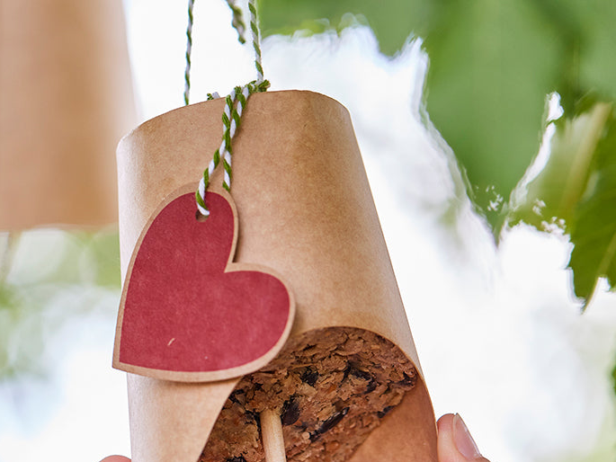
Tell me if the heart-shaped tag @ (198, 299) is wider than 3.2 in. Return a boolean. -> false
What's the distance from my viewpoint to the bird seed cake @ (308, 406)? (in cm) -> ~37.8 cm
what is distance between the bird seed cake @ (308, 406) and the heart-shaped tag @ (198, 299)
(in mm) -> ~58 mm
